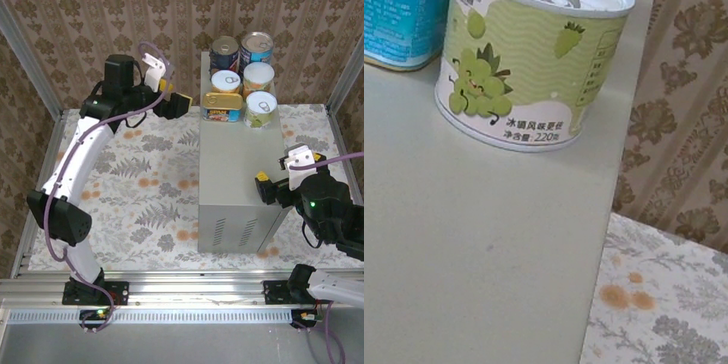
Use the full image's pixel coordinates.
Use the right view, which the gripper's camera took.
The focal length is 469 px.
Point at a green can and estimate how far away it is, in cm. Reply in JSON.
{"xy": [530, 45], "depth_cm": 17.2}
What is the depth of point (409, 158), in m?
0.18
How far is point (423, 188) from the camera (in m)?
0.17
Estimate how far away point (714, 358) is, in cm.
59.0
